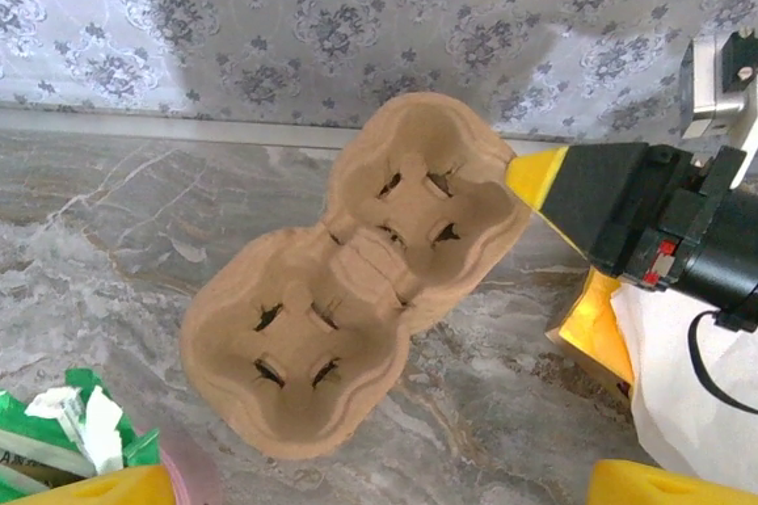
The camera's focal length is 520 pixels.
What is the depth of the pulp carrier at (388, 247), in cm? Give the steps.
Physical size: about 21.5 cm
Endpoints: (221, 416), (498, 137)
Apparent size = sqrt((498 - 221)^2 + (416 - 137)^2) = 393 px
Distance = focal length * physical size / apparent size = 520 * 21.5 / 393 = 28.4 cm
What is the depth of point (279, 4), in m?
0.355
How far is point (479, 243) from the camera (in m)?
0.291
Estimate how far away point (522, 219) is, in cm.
29.8
